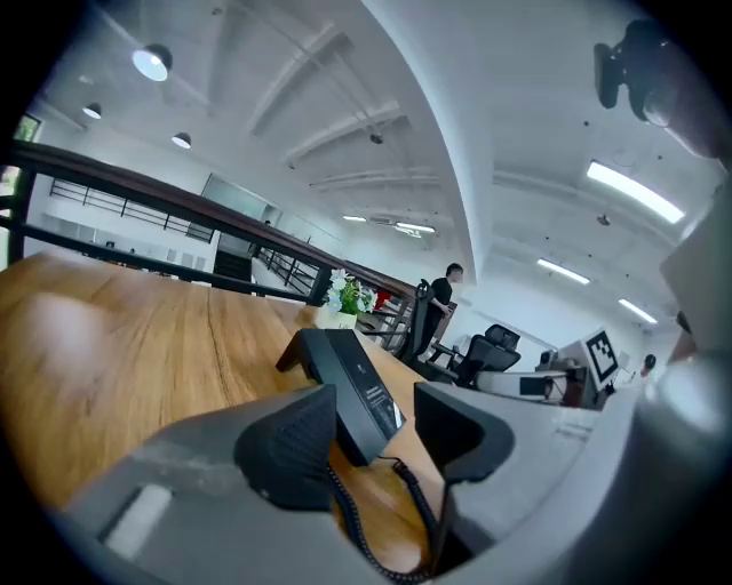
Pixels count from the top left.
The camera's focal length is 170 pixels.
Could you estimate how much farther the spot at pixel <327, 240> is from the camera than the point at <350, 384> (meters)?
5.60 metres
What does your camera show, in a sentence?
It shows my open gripper over a black device on a wooden table in a large, bright office-like room.
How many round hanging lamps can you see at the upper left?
I can see three hanging lamps there.
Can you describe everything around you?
My gripper's two dark-tipped jaws are open around a black device on a wooden table, with a dark cord below it and a pot of flowers behind it. Beyond the table are dark railings, office chairs and a person dressed in dark clothes. The room is large and white, with hanging lamps on one side and bright strip lights on the other.
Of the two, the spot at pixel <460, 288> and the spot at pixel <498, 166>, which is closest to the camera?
the spot at pixel <498, 166>
